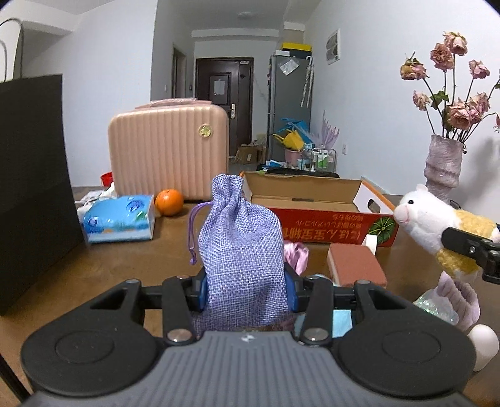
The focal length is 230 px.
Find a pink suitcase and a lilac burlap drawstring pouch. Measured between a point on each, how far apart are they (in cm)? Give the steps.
Pink suitcase: pixel (169, 153), depth: about 51.2 cm
Lilac burlap drawstring pouch: pixel (242, 247), depth: about 13.0 cm
Offset in the image plane: about 23.6 cm
Depth offset = 51.2 - 13.0 = 38.2 cm
Distance = sqrt(offset in the image plane^2 + depth offset^2) = sqrt(23.6^2 + 38.2^2) = 44.9 cm
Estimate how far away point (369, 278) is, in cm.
27.2
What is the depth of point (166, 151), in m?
0.51
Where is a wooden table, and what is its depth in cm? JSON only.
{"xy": [131, 260], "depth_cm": 34.5}
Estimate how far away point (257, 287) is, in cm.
11.9
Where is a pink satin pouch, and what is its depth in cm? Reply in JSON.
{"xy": [297, 254], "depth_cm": 25.5}
